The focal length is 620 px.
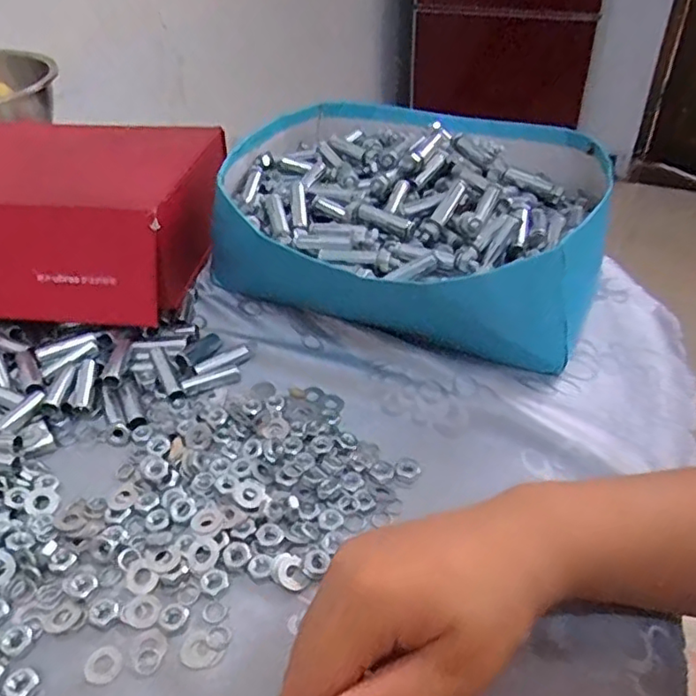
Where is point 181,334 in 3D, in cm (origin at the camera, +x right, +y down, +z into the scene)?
(-11.9, -1.0, 44.1)

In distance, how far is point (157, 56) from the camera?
1130 millimetres

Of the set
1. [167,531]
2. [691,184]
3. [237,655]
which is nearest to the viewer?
[237,655]

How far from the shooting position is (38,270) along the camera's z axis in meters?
0.427

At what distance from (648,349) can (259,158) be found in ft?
1.107

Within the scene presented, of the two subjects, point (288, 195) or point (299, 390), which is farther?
point (288, 195)

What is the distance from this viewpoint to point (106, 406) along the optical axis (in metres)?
0.389

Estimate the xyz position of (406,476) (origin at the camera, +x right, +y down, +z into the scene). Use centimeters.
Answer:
(3.3, 7.3, 34.9)

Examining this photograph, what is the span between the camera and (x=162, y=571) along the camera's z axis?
0.303 metres

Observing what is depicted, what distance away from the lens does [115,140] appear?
53.4 centimetres

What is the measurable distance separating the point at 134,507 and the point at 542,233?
12.50 inches

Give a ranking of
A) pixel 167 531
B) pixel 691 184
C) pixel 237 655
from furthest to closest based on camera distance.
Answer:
pixel 691 184 > pixel 167 531 > pixel 237 655

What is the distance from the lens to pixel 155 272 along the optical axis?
16.74 inches

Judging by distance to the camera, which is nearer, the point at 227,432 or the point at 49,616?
the point at 49,616

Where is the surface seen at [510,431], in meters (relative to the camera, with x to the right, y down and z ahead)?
(0.097, 0.050, 0.370)

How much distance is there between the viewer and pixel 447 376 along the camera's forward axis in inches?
15.73

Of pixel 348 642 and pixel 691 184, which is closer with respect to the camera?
pixel 348 642

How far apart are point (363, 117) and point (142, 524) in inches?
16.51

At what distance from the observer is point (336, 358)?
43.1cm

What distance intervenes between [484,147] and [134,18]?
859 millimetres

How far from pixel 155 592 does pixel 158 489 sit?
0.195 ft

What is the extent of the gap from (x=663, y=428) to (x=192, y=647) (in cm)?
29.8

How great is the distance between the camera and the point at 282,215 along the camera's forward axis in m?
0.439
